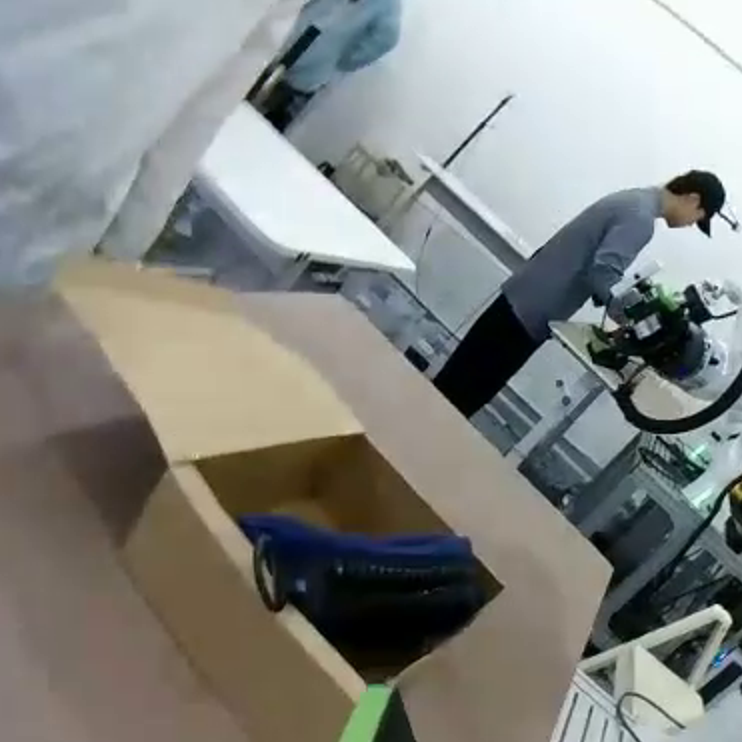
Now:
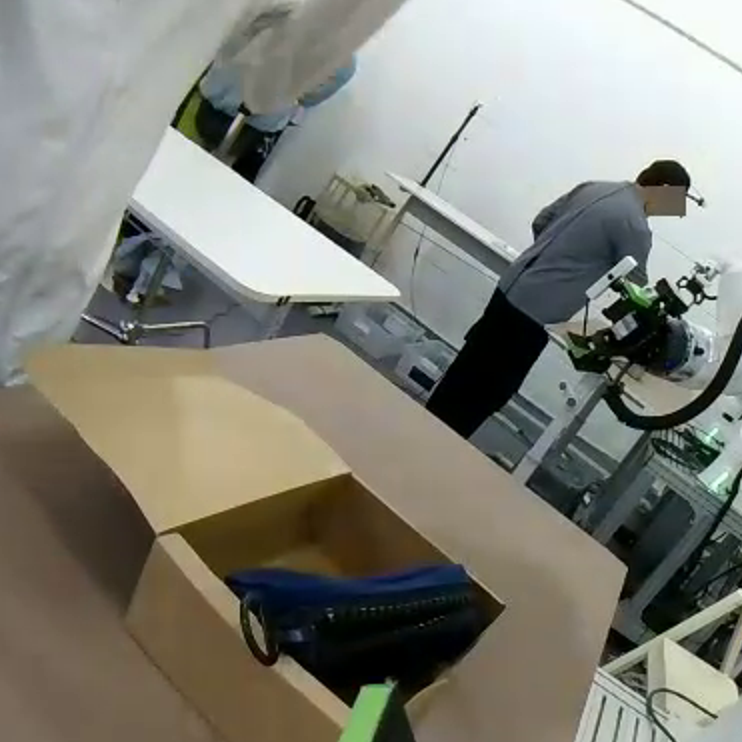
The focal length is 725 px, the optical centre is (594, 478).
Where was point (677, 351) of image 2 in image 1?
[693, 358]
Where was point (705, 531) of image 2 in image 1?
[680, 545]
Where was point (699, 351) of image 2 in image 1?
[713, 361]
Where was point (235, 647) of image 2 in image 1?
[241, 589]
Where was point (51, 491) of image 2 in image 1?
[58, 408]
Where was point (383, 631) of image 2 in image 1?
[390, 593]
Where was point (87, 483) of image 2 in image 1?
[95, 406]
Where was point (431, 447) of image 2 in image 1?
[435, 422]
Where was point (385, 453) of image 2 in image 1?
[390, 421]
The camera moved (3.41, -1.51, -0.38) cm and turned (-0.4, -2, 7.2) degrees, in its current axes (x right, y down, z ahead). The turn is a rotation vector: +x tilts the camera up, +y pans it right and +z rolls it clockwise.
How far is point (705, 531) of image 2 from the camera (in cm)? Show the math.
Same point in image 1: (680, 545)
Lens distortion: small
Corrected for the turn = (680, 545) rotated by (0.4, 2, -7.2) degrees = (713, 527)
Shift in x = 713 − 705 = 8 px, too small to triangulate
Estimated depth ≈ 238.8 cm
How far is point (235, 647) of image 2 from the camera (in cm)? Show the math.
Same point in image 1: (241, 589)
Lens distortion: too large to triangulate
Estimated depth ≈ 37.7 cm
